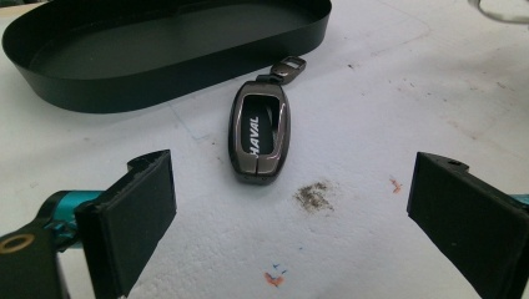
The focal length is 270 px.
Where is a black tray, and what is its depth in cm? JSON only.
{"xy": [116, 55], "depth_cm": 24.9}
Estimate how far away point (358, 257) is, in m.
0.143
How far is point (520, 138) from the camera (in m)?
0.212
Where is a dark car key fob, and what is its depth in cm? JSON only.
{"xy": [260, 117], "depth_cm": 19.4}
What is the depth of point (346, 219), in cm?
15.7
